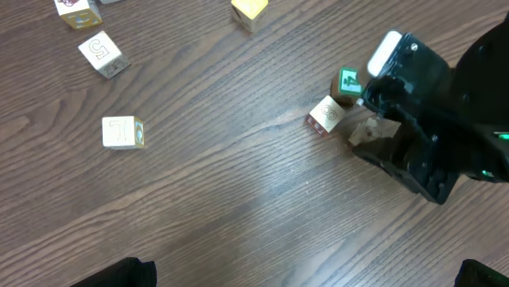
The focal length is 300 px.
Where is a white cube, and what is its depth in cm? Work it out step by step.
Location: (121, 133)
Opposite edges: (123, 116), (123, 149)
Size in the image = 149 - 116 = 33 px
Actual size ~ 3.3 cm
Distance = focal length * actual size / size in the image = 300 * 3.3 / 33 = 30.0 cm
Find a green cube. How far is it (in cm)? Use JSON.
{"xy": [348, 83], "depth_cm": 33.5}
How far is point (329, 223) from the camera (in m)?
0.355
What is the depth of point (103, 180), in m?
0.325
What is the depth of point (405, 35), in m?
0.219
